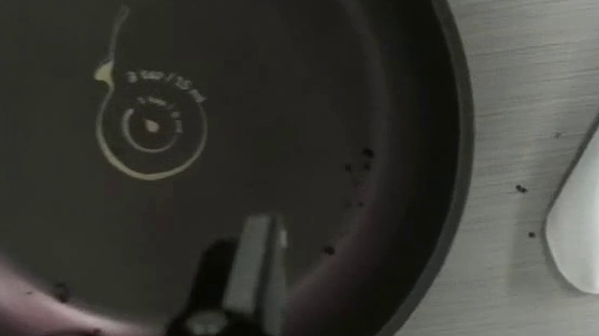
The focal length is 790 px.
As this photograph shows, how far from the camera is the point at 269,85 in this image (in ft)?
1.376

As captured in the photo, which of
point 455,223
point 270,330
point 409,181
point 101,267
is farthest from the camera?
point 101,267

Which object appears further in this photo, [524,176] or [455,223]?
[524,176]

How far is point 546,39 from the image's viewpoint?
0.405m

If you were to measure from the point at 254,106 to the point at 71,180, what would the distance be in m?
0.110

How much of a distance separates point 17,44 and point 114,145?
7.1 cm

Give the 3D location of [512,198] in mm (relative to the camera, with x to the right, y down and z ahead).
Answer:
(119, 17, 434)

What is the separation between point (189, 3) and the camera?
0.407 meters

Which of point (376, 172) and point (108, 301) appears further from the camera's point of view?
point (108, 301)

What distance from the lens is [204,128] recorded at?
1.409ft

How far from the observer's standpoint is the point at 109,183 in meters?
0.442

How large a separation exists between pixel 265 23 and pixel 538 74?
146 millimetres

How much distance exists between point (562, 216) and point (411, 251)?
83 mm

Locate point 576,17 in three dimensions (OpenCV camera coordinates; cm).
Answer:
(14.4, -7.8, 40.1)

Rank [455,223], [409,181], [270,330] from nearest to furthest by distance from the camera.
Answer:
[270,330]
[455,223]
[409,181]

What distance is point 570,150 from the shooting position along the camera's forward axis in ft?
1.388

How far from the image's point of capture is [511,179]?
16.95 inches

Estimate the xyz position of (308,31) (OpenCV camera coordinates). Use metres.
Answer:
(0.005, -0.071, 0.409)

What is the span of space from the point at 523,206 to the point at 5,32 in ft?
0.956

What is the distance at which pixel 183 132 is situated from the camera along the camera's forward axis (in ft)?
1.413

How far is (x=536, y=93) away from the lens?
0.414 m

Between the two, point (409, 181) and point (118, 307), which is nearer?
point (409, 181)

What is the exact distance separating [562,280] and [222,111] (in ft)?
0.712
